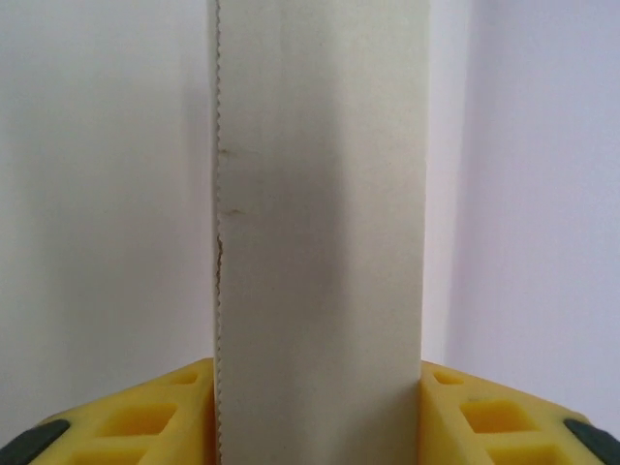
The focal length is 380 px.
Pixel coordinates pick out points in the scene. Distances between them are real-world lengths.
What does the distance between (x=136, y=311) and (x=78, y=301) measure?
0.023m

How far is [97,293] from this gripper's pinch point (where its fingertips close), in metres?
0.091

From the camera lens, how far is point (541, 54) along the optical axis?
0.474 meters

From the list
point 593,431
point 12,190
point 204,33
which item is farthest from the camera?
point 204,33

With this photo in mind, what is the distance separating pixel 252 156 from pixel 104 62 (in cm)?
9.5

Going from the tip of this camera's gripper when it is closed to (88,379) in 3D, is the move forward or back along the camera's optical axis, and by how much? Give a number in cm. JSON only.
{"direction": "forward", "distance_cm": 4.6}

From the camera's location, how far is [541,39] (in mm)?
470

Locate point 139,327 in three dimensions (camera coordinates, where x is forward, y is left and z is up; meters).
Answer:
(0.153, 0.070, -0.039)

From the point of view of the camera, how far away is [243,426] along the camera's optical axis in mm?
72

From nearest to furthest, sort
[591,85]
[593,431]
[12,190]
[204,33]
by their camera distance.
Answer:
[593,431] < [12,190] < [204,33] < [591,85]

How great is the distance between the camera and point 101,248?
0.136 metres

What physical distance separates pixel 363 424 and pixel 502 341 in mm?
606

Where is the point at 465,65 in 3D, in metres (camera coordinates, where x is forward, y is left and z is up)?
(0.425, -0.174, 0.189)

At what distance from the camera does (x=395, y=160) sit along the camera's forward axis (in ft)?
0.241

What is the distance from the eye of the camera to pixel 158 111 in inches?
5.70

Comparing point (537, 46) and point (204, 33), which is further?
point (537, 46)

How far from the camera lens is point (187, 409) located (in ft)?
0.223

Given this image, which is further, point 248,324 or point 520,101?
point 520,101

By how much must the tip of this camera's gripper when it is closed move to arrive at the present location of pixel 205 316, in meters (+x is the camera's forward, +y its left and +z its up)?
(0.086, 0.051, -0.004)

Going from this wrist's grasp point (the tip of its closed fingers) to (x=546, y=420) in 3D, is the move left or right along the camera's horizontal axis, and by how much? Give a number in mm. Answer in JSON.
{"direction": "right", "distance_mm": 39}

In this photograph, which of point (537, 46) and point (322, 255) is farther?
point (537, 46)

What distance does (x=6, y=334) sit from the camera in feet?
0.383

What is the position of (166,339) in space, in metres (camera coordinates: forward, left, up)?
(0.164, 0.063, -0.047)

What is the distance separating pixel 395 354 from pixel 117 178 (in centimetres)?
11.5

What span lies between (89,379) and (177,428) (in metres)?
0.101

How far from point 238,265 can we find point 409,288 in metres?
0.034

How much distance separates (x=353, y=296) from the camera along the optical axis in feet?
0.243
